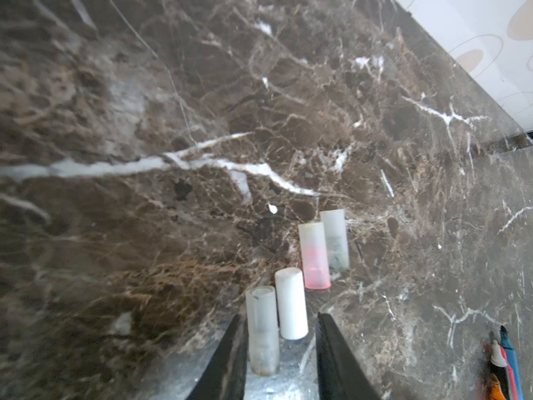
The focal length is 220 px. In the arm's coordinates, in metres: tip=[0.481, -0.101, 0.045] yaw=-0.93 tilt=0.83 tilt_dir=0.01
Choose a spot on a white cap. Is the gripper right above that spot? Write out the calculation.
White cap: pixel (290, 304)
Where the gripper would land: (263, 316)
Error right in the image ≈ 0.015 m
Error up in the image ≈ 0.004 m
Image right, in the arm's axes = (cos(yaw), sin(yaw)) = (cos(-0.93), sin(-0.93)) = (0.598, -0.802)
Image up, in the arm's axes = (-sin(yaw), cos(yaw)) = (0.802, 0.598)
Move = error right × image right + error up × image up = 0.015 × (0.598, -0.802) + 0.004 × (0.802, 0.598) = (0.012, -0.010) m
New position = tip + move = (0.481, -0.101) + (0.012, -0.010) = (0.493, -0.111) m
Length of the move = √(0.012² + (-0.010)²) = 0.016 m
Lined up (within 0.02 m)? 0.016 < 0.02, so yes
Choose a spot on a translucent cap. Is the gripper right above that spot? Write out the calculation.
Translucent cap: pixel (263, 333)
Where the gripper would land: (263, 316)
Error right in the image ≈ 0.002 m
Error up in the image ≈ -0.008 m
Image right, in the arm's axes = (cos(yaw), sin(yaw)) = (cos(-0.93), sin(-0.93)) = (0.598, -0.802)
Image up, in the arm's axes = (-sin(yaw), cos(yaw)) = (0.802, 0.598)
Move = error right × image right + error up × image up = 0.002 × (0.598, -0.802) + (-0.008) × (0.802, 0.598) = (-0.005, -0.006) m
New position = tip + move = (0.481, -0.101) + (-0.005, -0.006) = (0.476, -0.107) m
Length of the move = √((-0.005)² + (-0.006)²) = 0.008 m
Lined up (within 0.02 m)? 0.008 < 0.02, so yes
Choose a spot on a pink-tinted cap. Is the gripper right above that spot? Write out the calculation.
Pink-tinted cap: pixel (314, 256)
Where the gripper would land: (263, 316)
Error right in the image ≈ 0.034 m
Error up in the image ≈ 0.026 m
Image right, in the arm's axes = (cos(yaw), sin(yaw)) = (cos(-0.93), sin(-0.93)) = (0.598, -0.802)
Image up, in the arm's axes = (-sin(yaw), cos(yaw)) = (0.802, 0.598)
Move = error right × image right + error up × image up = 0.034 × (0.598, -0.802) + 0.026 × (0.802, 0.598) = (0.041, -0.012) m
New position = tip + move = (0.481, -0.101) + (0.041, -0.012) = (0.522, -0.113) m
Length of the move = √(0.041² + (-0.012)²) = 0.043 m
Lined up (within 0.02 m)? 0.043 ≥ 0.02, so no
